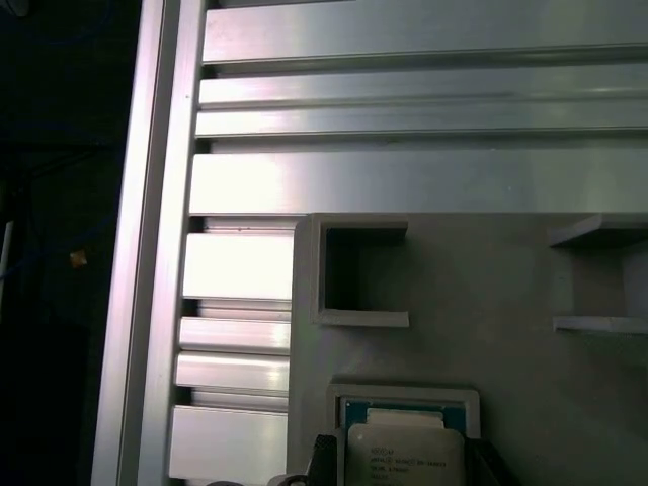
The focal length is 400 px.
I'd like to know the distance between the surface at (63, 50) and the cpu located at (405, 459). About 59.5 in.
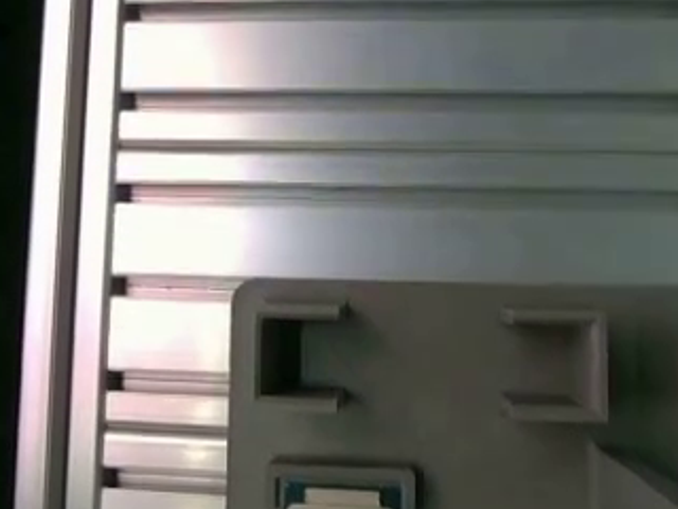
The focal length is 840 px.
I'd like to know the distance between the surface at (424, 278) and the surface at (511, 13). About 4.5 in.
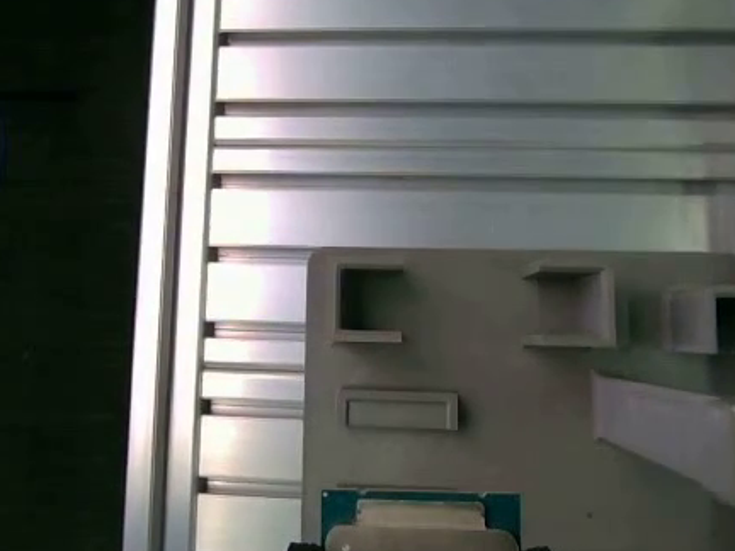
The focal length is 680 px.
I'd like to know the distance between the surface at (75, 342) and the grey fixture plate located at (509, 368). About 40.6 in.
